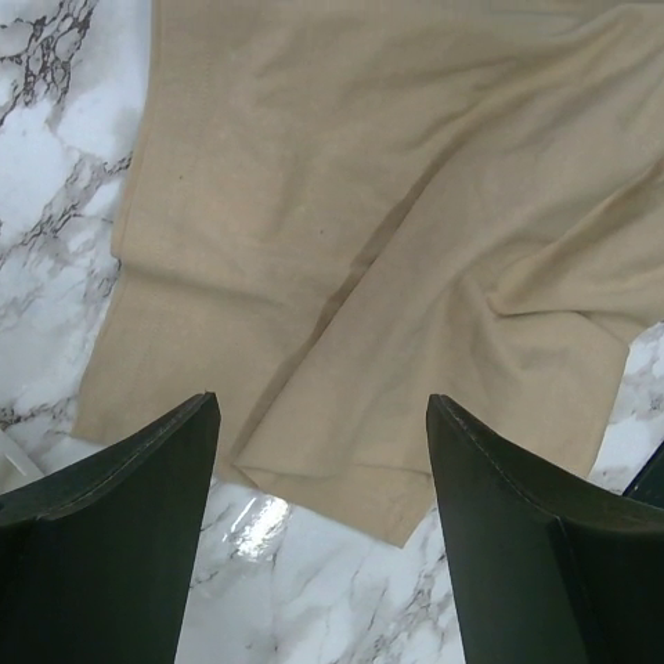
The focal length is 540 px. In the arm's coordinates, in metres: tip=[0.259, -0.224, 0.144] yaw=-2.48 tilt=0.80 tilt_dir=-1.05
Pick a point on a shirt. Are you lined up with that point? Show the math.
Shirt: pixel (422, 208)
Where the gripper would land if lowered straight down: (294, 356)
Gap right in the image ≈ 0.060 m
Gap up in the image ≈ 0.072 m
Image right, in the arm's axes = (cos(yaw), sin(yaw)) = (cos(-2.48), sin(-2.48)) = (-0.789, -0.614)
Image up, in the arm's axes = (-sin(yaw), cos(yaw)) = (0.614, -0.789)
Move = gap right * image right + gap up * image up = 0.060 * (-0.789, -0.614) + 0.072 * (0.614, -0.789) = (-0.003, -0.094) m
Goal = tip + move = (0.259, -0.224) + (-0.003, -0.094) = (0.256, -0.318) m
Length of the move = sqrt((-0.003)^2 + (-0.094)^2) = 0.094 m
Lined up (within 0.02 m)? 0.094 >= 0.02, so no
